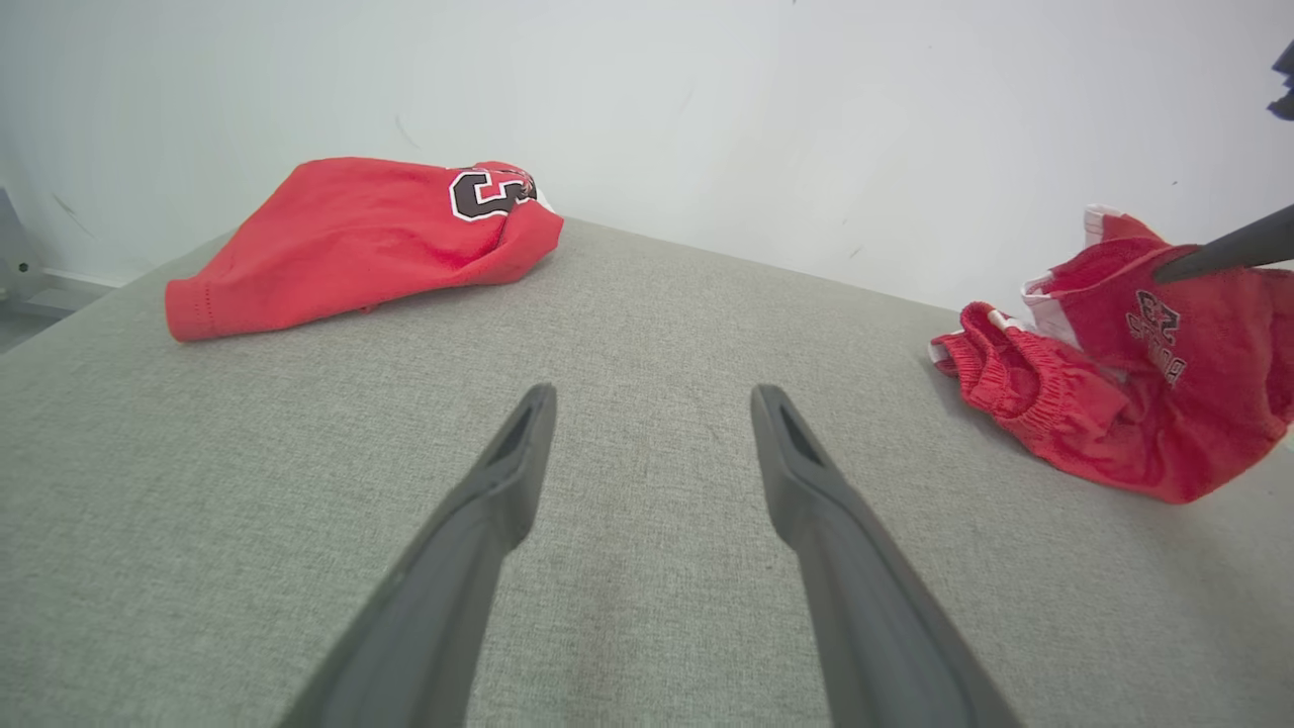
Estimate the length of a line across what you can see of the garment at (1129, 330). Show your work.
Real span ≈ 13.8 cm
Edges: (1079, 474), (1161, 240)
Span in pixels = √((1161 - 1079)² + (474 - 240)²) = 248 px
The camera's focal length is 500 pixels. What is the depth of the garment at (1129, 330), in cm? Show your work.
Distance = focal length · real span / span in pixels = 500 · 13.8 / 248 = 27.8 cm
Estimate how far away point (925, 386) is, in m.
0.328
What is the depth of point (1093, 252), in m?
0.291
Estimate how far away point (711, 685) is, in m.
0.168
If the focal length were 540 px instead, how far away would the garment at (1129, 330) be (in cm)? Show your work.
Distance = focal length · real span / span in pixels = 540 · 13.8 / 248 = 30.0 cm
